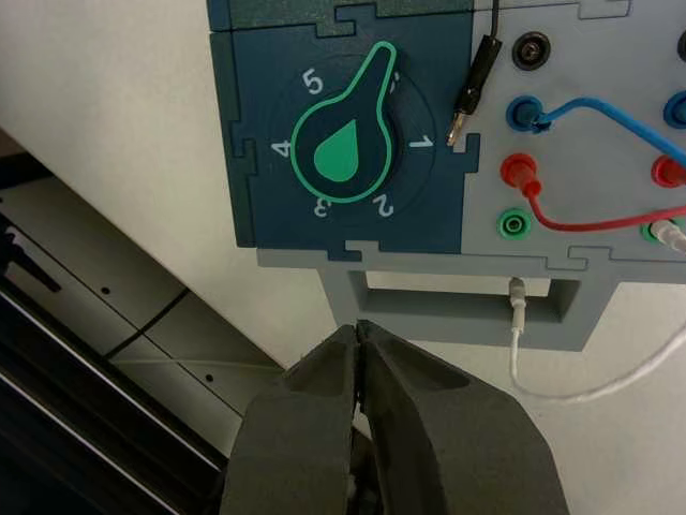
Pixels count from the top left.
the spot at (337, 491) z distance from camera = 69 mm
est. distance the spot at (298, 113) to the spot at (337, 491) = 165 mm
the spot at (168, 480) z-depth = 361 mm
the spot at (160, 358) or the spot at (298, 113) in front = the spot at (298, 113)
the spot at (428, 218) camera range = 206 mm
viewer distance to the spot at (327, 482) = 69 mm
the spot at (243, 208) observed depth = 221 mm
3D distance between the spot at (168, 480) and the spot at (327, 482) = 354 mm
